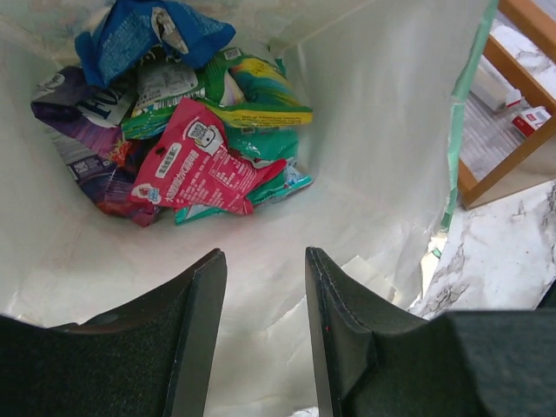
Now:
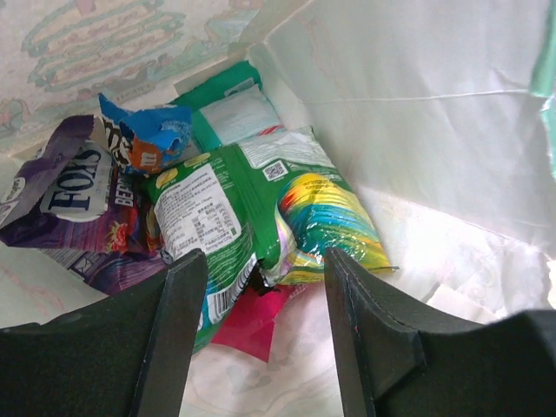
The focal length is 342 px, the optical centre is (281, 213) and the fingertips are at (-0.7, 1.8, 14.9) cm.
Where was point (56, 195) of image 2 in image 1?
[85, 99]
